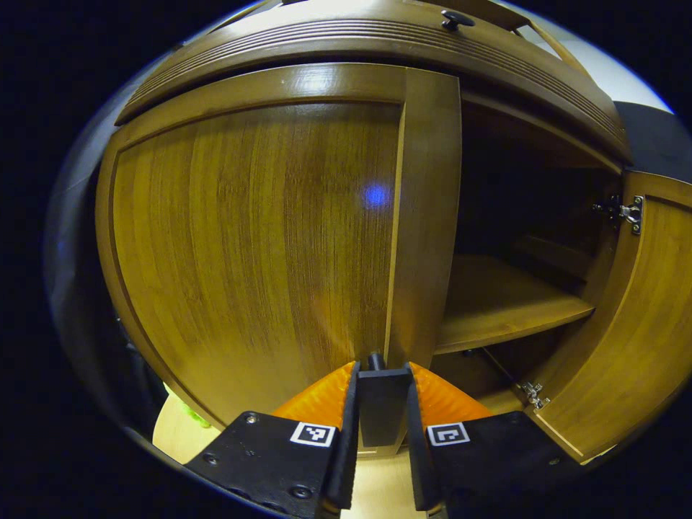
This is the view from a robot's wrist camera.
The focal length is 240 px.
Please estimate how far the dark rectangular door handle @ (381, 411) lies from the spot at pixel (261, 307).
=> 10.6 cm
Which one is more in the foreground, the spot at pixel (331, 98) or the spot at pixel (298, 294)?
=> the spot at pixel (331, 98)
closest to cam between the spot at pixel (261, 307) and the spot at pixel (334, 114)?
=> the spot at pixel (334, 114)
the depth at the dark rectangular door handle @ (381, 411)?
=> 11.6 cm
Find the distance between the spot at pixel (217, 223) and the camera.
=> 11.5 cm
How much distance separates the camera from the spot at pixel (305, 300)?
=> 13.2 cm
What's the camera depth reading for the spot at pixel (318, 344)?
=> 14.2 cm
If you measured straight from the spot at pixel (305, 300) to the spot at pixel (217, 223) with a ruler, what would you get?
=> 7.2 cm
